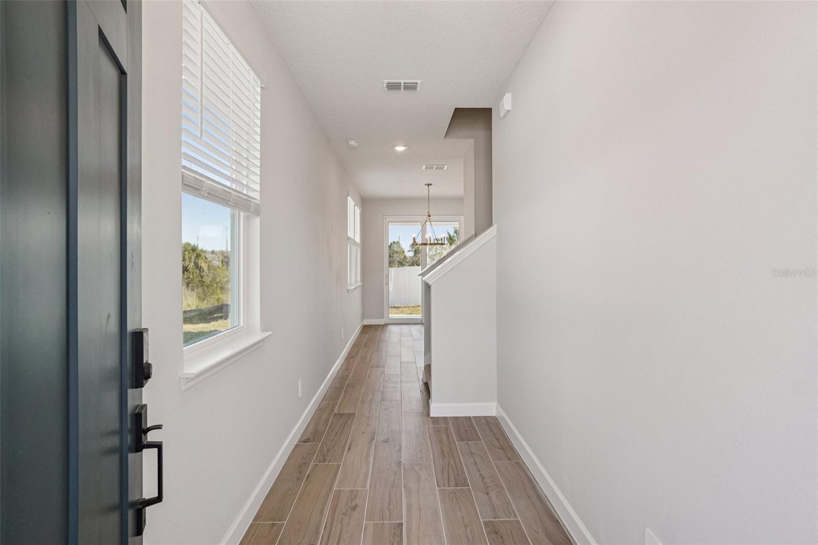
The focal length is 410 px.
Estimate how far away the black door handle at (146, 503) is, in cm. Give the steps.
Opposite edges: (140, 404), (142, 535)
True span ≈ 35.4 cm
Span in pixels = √((142 − 140)² + (535 − 404)²) = 131 px
Depth = focal length × true span ÷ span in pixels = 410 × 35.4 ÷ 131 = 110.8 cm
